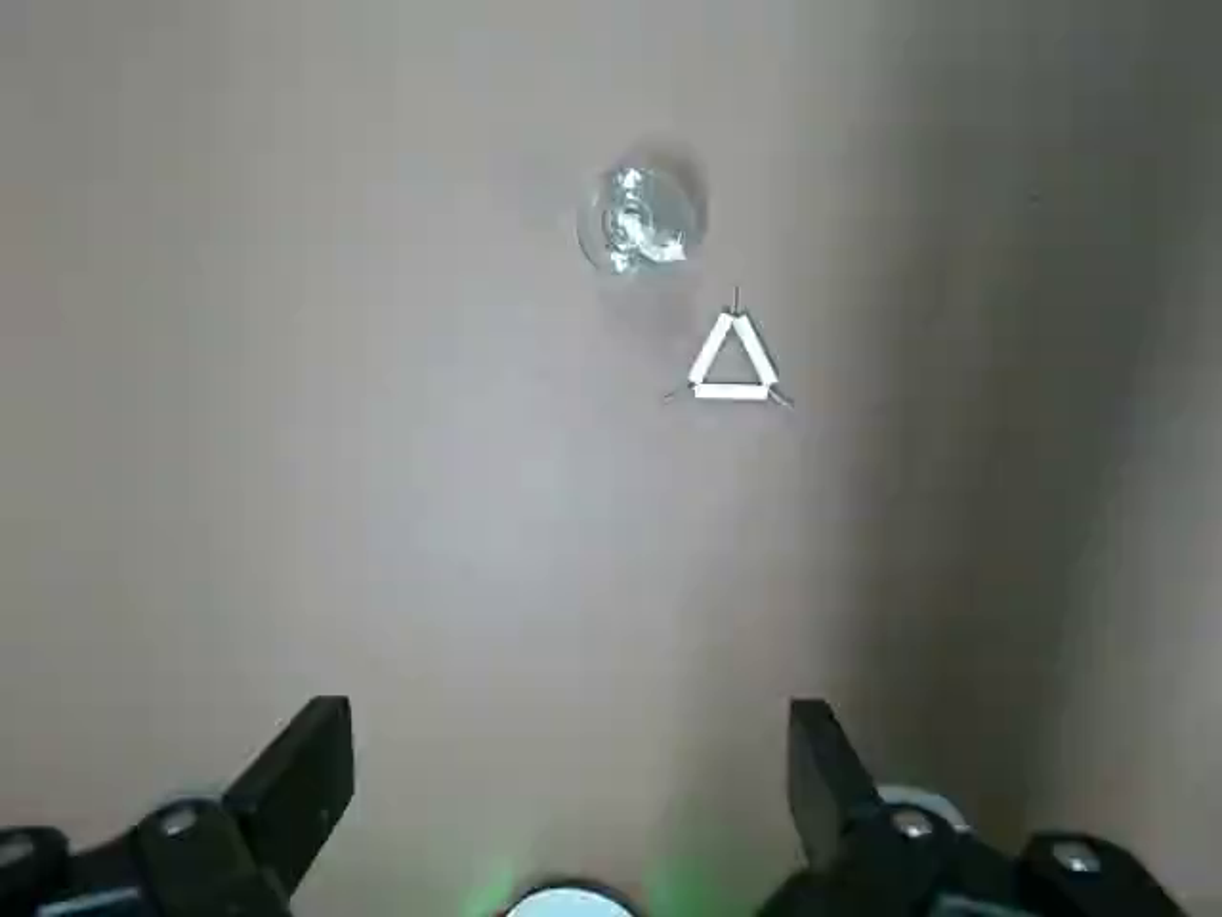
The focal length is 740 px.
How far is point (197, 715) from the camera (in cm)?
69.9
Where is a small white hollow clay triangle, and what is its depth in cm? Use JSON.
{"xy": [732, 319], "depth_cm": 55.7}
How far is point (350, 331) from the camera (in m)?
0.59
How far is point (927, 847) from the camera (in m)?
0.09
